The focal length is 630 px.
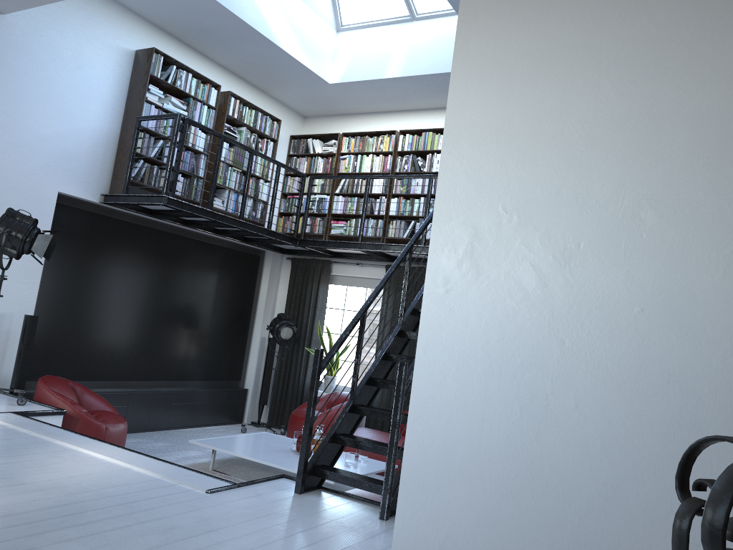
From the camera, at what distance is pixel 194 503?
3.20 metres

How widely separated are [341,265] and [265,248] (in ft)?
3.54

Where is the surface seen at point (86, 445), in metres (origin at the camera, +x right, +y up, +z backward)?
(-1.80, -1.25, -4.06)

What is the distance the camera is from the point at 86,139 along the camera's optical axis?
6422 mm

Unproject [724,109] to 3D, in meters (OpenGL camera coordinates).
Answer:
(1.40, 0.55, -2.49)

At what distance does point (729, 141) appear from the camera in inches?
96.7

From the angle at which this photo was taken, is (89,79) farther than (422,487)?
Yes

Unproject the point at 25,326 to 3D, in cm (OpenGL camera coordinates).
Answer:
(-311, -71, -578)

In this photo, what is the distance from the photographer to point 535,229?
2775mm

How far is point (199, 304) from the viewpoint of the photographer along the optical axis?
8.05 metres

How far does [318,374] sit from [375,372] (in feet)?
2.36

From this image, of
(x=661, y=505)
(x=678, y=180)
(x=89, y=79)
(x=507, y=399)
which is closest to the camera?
(x=661, y=505)

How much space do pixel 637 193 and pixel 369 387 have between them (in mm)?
2337

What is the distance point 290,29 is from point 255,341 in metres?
4.23

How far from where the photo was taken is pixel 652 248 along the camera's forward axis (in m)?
2.53

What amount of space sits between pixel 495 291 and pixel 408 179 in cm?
547

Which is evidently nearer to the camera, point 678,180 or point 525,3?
point 678,180

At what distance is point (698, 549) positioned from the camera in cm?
227

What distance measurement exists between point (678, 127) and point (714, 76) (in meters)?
0.24

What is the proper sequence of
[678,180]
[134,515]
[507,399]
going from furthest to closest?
[134,515], [507,399], [678,180]

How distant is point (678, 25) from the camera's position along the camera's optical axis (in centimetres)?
263

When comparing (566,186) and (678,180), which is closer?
(678,180)

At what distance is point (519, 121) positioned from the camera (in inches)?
114
